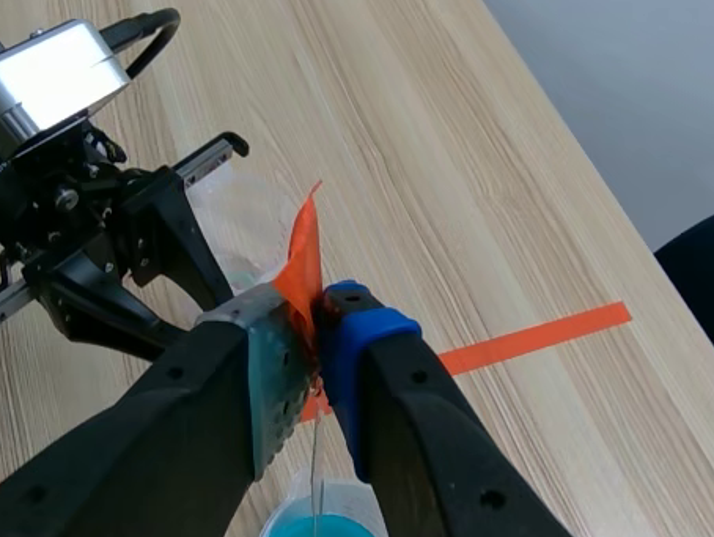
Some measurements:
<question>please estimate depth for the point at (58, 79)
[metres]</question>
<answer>Approx. 0.197 metres</answer>
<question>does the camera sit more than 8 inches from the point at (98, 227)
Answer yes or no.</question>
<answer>Yes</answer>
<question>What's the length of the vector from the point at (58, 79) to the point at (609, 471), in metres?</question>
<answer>Approx. 0.443 metres</answer>
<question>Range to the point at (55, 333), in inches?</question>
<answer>Approx. 17.4 inches</answer>
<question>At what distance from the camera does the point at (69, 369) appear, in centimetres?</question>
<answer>Approx. 42.9 centimetres</answer>
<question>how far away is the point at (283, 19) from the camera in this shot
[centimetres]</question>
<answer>Approx. 65.9 centimetres</answer>
